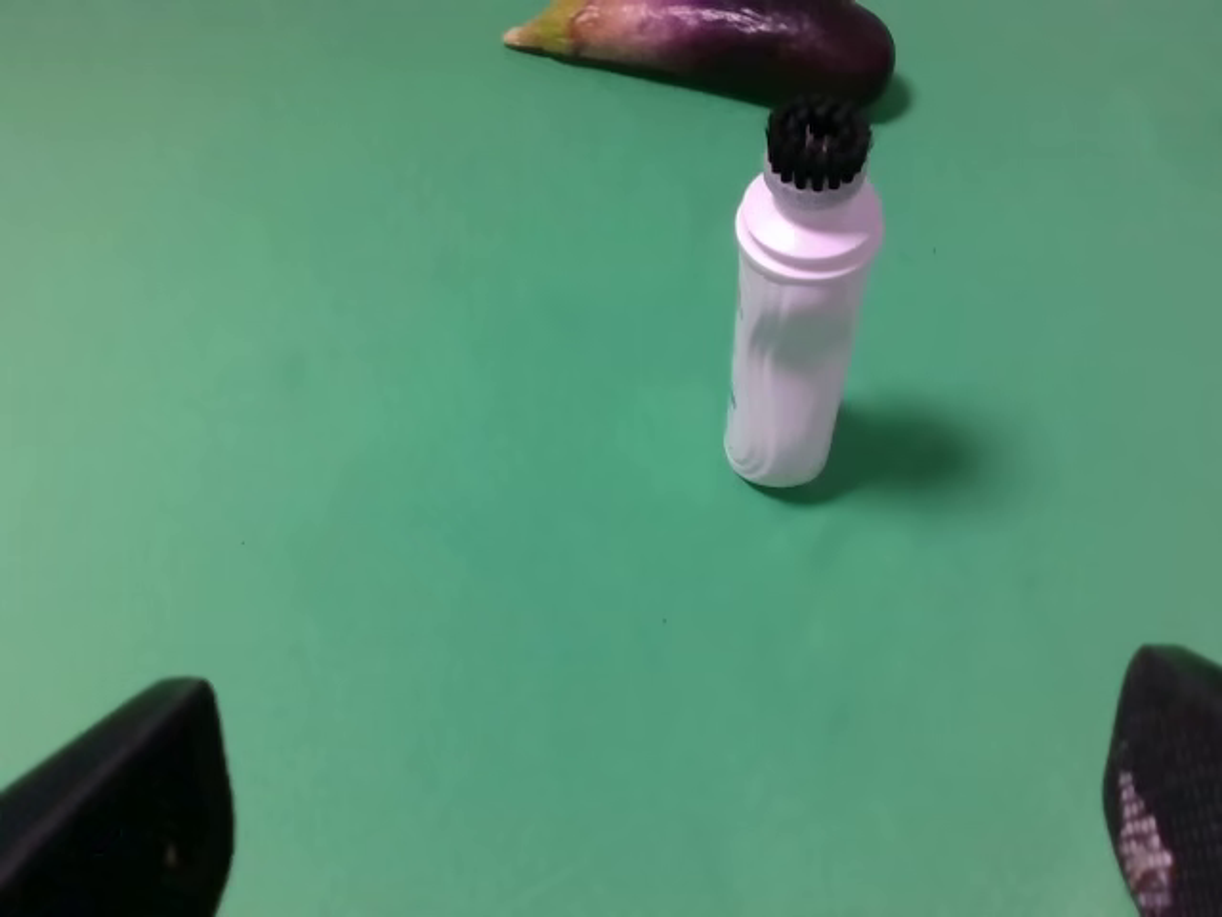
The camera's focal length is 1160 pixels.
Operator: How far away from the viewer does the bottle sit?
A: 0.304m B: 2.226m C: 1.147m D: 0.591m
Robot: A
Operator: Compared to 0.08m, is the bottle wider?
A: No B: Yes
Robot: A
